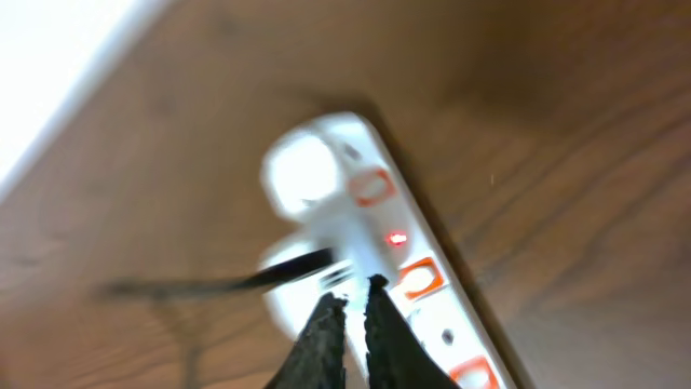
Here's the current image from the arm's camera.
* **measured distance the spot at 207,53 to the spot at 122,297 (metres):** 0.252
* **camera depth of the spot at 507,233 (metres):** 0.184
* **the spot at 207,53 compared to the spot at 466,171, nearer:** spot at 466,171
* **viewer distance to the spot at 72,98 (metres):** 0.383
* **the spot at 168,370 depth value (metres):** 0.316
* **the spot at 168,370–the spot at 507,233 distance (metres):** 0.311
